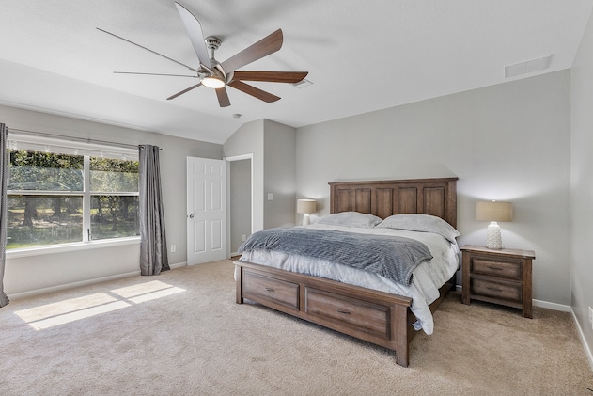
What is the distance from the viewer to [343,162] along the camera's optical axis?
494 centimetres

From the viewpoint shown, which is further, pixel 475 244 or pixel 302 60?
pixel 475 244

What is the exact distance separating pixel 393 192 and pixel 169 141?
12.9 feet

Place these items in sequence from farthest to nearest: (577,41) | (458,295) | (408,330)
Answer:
1. (458,295)
2. (577,41)
3. (408,330)

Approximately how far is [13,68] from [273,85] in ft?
8.98

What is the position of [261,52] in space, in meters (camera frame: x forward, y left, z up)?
(2.01, 0.25, 1.05)

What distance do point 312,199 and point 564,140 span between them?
11.4 ft

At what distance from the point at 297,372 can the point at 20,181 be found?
4137 mm

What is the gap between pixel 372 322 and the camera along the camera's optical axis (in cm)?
227

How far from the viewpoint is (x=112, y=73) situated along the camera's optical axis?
3.08 m

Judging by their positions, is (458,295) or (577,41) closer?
(577,41)

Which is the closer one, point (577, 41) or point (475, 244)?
point (577, 41)

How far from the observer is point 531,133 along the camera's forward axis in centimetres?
328

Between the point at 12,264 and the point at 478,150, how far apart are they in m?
6.03

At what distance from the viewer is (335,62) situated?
2.92 m

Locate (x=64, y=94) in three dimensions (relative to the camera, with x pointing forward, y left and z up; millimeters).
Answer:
(3436, 2870, 1278)

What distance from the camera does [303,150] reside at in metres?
5.48

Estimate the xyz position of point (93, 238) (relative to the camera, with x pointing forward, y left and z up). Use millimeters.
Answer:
(4193, 3056, -608)

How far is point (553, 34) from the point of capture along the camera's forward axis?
7.98 feet

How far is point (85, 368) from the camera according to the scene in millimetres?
2082

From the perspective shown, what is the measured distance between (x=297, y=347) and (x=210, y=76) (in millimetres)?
2346

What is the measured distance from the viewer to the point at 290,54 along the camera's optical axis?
2749mm

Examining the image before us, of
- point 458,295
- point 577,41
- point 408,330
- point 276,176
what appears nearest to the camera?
point 408,330
